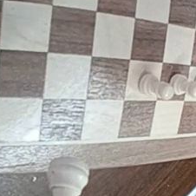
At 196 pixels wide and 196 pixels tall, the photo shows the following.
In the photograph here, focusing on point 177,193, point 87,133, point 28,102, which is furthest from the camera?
point 177,193

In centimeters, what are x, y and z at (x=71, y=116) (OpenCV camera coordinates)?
(-1.8, 1.3, 19.8)

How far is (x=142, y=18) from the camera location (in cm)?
20.4

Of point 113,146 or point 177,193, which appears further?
point 177,193

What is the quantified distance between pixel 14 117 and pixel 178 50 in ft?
0.44

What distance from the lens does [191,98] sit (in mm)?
246

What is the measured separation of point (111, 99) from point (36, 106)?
0.06m

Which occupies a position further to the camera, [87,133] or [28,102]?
[87,133]

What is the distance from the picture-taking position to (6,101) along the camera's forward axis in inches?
6.90

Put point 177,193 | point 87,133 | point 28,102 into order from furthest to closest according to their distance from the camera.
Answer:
point 177,193 → point 87,133 → point 28,102

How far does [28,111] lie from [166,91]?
9.3 cm

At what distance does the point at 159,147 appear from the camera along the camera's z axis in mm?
244

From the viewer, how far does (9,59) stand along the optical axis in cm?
16.9

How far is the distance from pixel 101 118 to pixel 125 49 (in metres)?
0.05

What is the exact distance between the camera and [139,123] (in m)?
0.23

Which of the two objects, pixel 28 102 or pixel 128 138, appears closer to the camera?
pixel 28 102

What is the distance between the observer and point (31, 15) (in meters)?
0.17

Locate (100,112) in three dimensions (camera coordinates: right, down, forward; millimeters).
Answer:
(2, 10, 208)

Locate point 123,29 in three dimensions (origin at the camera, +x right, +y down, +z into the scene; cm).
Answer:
(1.8, -4.7, 19.9)

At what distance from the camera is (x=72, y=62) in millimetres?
188

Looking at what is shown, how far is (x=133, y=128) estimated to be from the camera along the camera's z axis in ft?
0.74

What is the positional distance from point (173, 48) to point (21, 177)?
0.16 meters
